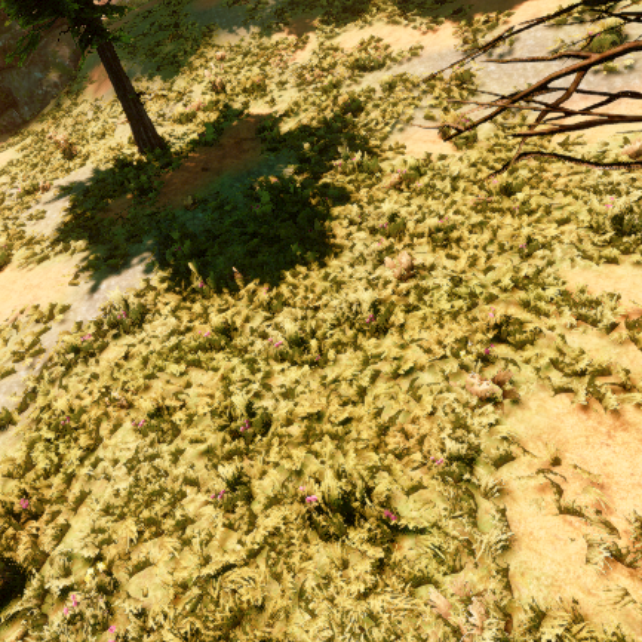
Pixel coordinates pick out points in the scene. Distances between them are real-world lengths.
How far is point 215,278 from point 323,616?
512cm

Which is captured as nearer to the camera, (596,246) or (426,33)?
(596,246)

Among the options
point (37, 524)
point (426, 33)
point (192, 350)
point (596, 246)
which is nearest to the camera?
point (37, 524)

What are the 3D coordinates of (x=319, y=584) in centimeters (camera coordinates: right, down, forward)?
(-4, 223, 437)

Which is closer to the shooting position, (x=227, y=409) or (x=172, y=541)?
(x=172, y=541)

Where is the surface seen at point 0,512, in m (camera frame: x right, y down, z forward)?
(-3.50, 2.06, 5.08)

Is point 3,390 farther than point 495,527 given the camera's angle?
Yes

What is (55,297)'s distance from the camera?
8.21 meters

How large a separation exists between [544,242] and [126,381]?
6.42 m

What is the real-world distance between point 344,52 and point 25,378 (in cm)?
1205

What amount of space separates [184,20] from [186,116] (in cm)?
689

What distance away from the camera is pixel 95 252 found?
9.16 metres

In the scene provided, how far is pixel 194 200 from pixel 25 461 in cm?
618

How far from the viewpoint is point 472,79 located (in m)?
10.9

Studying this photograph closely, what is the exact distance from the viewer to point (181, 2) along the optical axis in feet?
59.4

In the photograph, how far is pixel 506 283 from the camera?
22.4 ft

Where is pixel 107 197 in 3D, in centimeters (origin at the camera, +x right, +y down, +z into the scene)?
(-519, -300, 1076)

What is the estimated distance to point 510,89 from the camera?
1035 cm

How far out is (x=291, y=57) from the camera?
13961 millimetres

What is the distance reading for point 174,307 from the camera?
7484mm

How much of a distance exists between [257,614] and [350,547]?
968 millimetres

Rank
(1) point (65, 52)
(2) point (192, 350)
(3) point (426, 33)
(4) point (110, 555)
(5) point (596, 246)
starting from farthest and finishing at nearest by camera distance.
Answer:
(1) point (65, 52)
(3) point (426, 33)
(5) point (596, 246)
(2) point (192, 350)
(4) point (110, 555)

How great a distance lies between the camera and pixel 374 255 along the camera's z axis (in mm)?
7760
